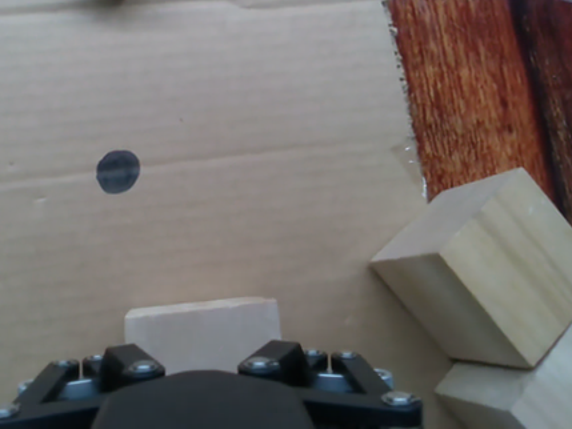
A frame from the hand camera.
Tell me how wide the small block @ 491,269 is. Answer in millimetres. 79 millimetres
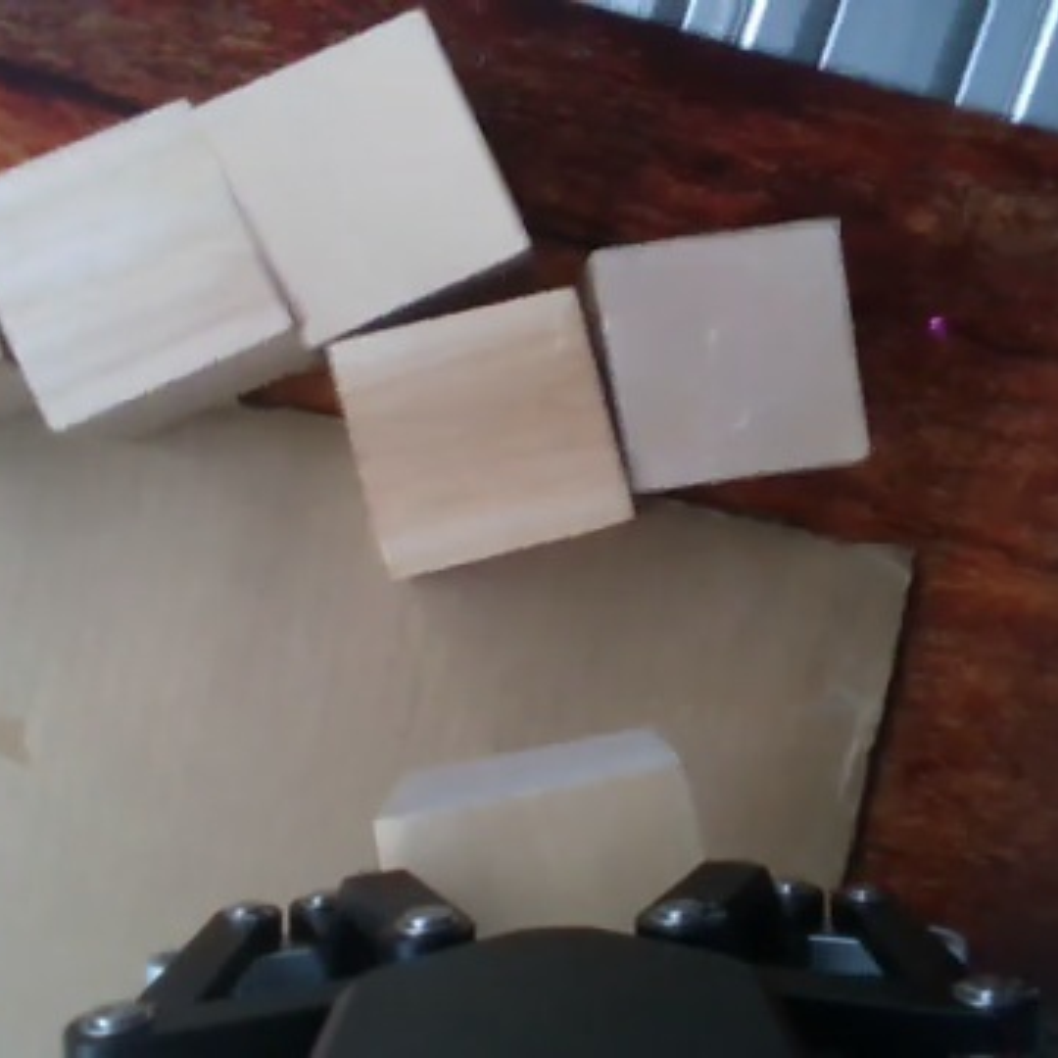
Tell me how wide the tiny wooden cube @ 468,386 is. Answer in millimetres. 60 millimetres
